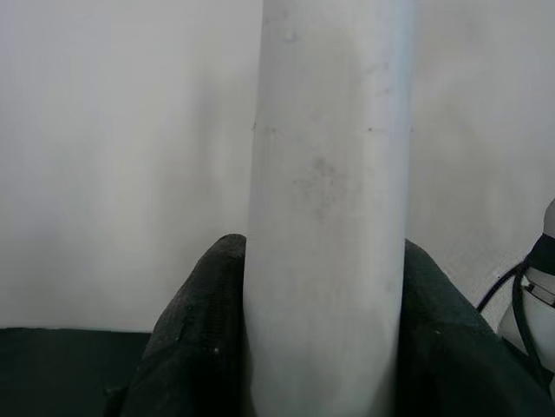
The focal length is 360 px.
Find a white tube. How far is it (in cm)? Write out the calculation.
Position in the image: (326, 242)
Opposite edges: (251, 203), (405, 212)
Apparent size = √((405 - 251)² + (212 - 203)²) = 154 px
Real size ≈ 2.7 cm
Distance = focal length · real size / apparent size = 360 · 2.7 / 154 = 6.3 cm
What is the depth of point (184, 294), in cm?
6.7
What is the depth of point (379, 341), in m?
0.060
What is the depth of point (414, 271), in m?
0.071
